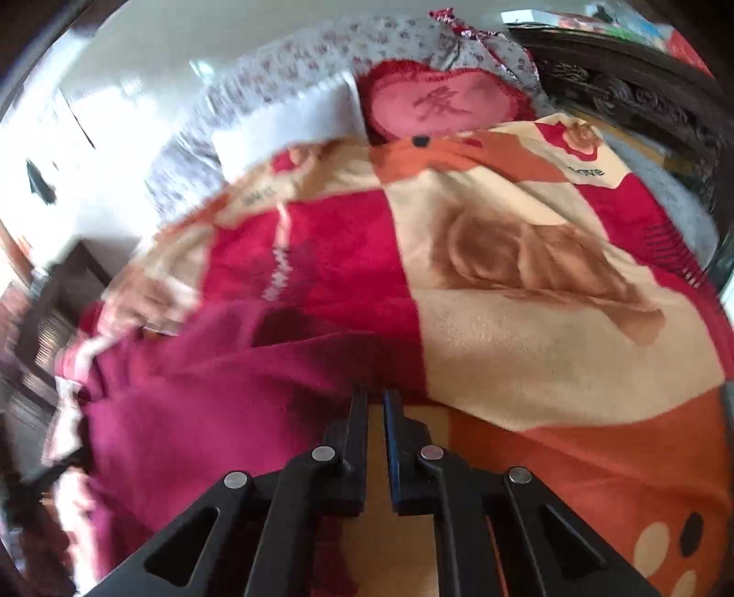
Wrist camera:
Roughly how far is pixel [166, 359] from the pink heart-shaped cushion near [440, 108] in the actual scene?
0.663 metres
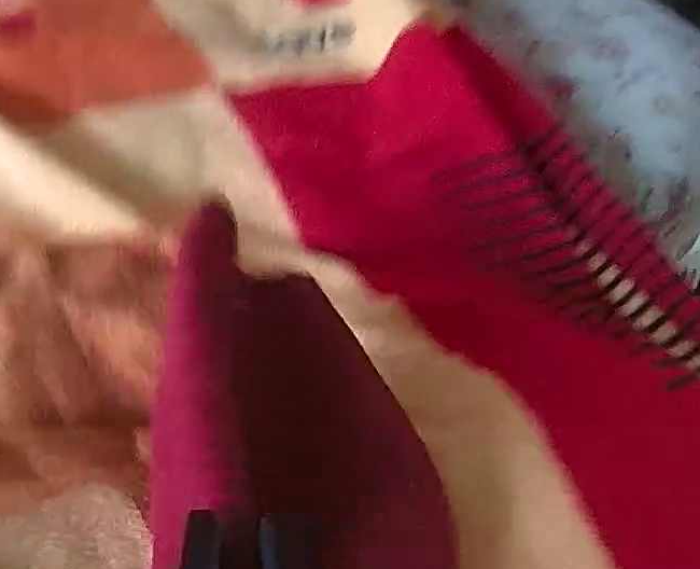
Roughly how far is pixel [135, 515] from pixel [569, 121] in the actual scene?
0.324 metres
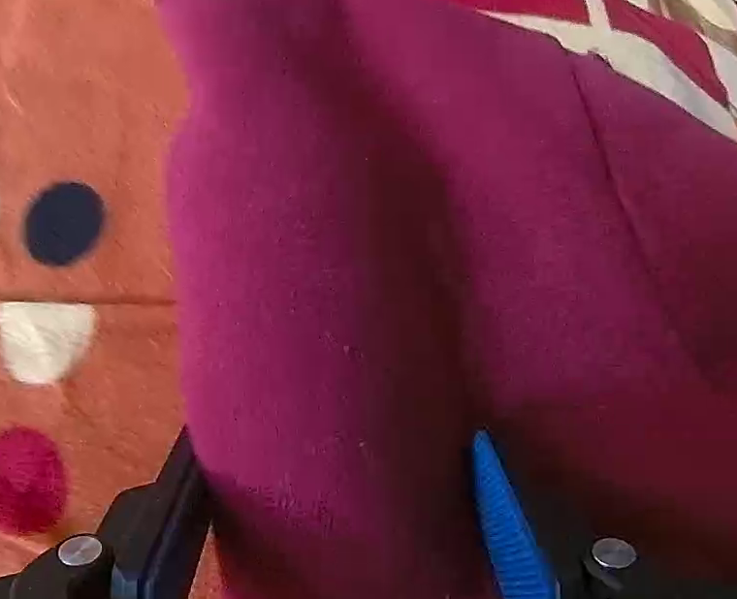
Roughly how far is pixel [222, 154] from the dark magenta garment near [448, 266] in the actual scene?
0.056 metres
